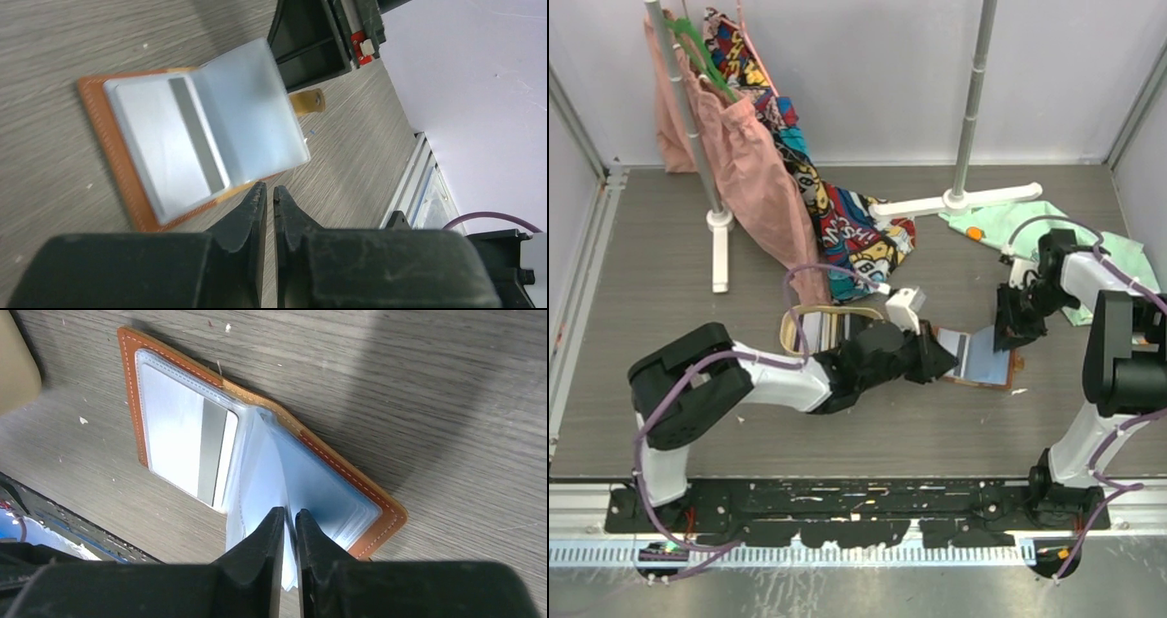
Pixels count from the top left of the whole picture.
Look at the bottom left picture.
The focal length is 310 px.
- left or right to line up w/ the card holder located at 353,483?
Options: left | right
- right
